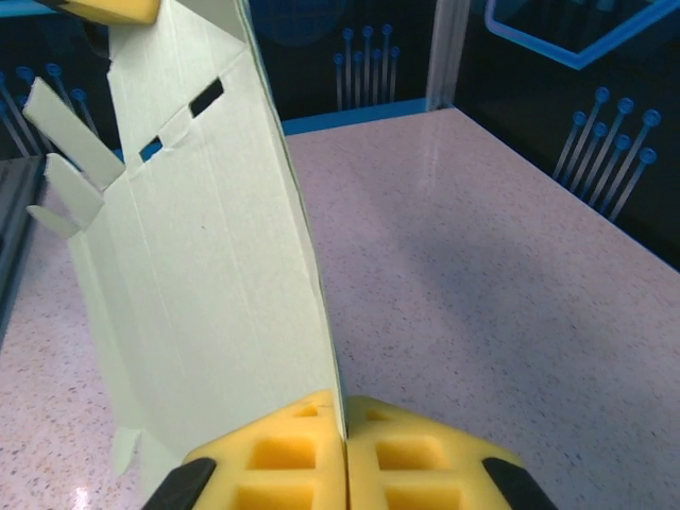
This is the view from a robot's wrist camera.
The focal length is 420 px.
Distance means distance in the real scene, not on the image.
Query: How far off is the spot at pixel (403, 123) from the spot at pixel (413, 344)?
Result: 481 millimeters
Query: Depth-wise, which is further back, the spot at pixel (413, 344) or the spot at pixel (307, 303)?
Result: the spot at pixel (413, 344)
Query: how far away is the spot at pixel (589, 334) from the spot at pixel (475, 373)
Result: 129 millimeters
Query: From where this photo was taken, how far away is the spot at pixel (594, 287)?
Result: 451 millimeters
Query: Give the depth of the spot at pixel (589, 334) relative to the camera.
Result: 405 millimeters
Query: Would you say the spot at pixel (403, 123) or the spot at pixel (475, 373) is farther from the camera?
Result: the spot at pixel (403, 123)
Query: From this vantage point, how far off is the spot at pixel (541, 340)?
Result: 400 millimeters
